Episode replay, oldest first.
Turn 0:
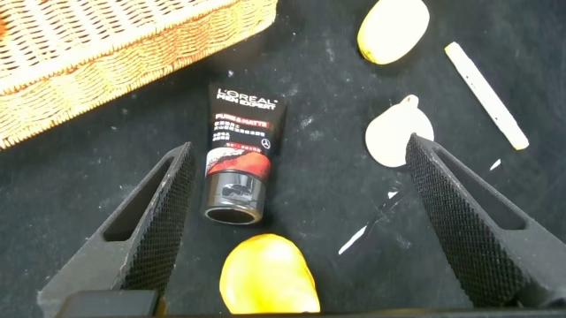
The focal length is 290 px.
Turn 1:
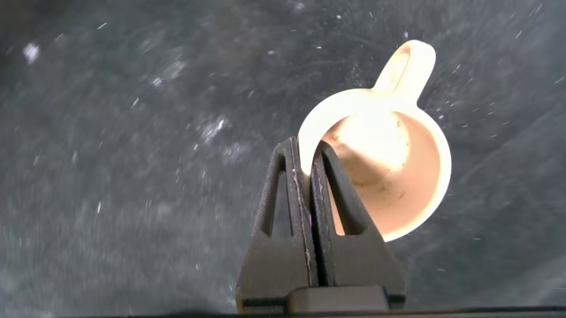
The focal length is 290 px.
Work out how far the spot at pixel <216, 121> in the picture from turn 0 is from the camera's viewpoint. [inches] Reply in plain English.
The spot at pixel <216, 121> in the picture from turn 0 sits about 9.5 inches away.
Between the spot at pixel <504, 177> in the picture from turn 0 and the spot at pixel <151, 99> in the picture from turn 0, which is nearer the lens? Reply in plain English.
It's the spot at pixel <151, 99> in the picture from turn 0.
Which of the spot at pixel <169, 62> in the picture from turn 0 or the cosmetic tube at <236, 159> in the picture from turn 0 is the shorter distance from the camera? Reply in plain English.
the cosmetic tube at <236, 159> in the picture from turn 0
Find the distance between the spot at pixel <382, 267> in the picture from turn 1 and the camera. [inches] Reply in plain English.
2.5 inches, roughly.
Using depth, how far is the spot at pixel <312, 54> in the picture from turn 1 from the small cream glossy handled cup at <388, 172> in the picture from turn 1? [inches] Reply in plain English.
Roughly 2.7 inches in a straight line.
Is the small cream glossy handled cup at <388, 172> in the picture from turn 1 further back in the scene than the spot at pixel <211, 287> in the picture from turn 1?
No
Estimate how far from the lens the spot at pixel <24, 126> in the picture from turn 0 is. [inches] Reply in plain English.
Depth: 8.4 inches.
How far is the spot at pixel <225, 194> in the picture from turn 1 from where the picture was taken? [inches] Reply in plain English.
Depth: 6.2 inches.
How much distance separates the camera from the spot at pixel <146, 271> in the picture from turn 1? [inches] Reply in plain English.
6.6 inches.
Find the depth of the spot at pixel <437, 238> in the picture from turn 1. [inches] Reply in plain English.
I'd say 6.9 inches.
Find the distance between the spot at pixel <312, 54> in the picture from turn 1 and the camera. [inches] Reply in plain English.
Roughly 5.5 inches.
